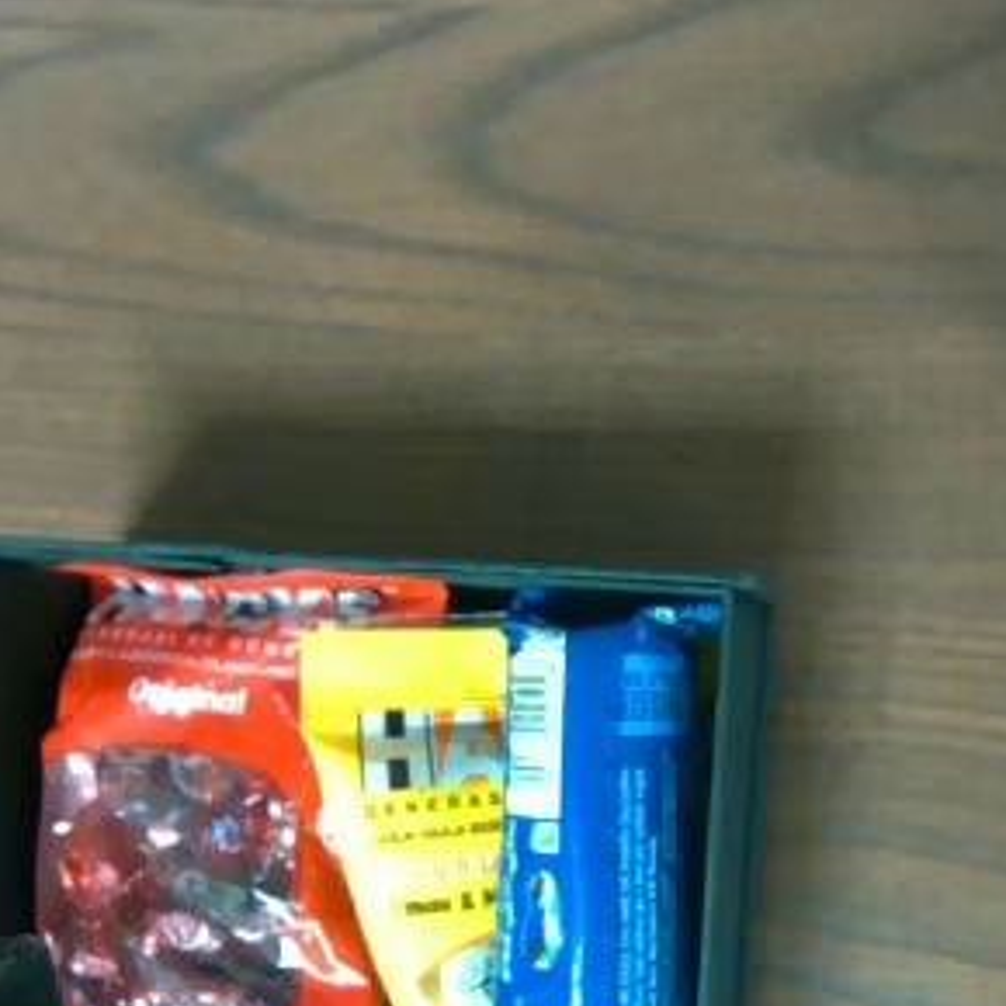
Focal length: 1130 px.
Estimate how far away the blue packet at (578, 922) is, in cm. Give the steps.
Physical size ≈ 4.0 cm
Endpoints: (501, 919), (688, 928)
Size in pixels = √((688 - 501)² + (928 - 919)²) = 187 px
Distance = focal length × physical size / size in pixels = 1130 × 4.0 / 187 = 24.2 cm
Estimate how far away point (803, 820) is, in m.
0.301
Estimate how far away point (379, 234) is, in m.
0.331
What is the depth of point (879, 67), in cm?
30.4
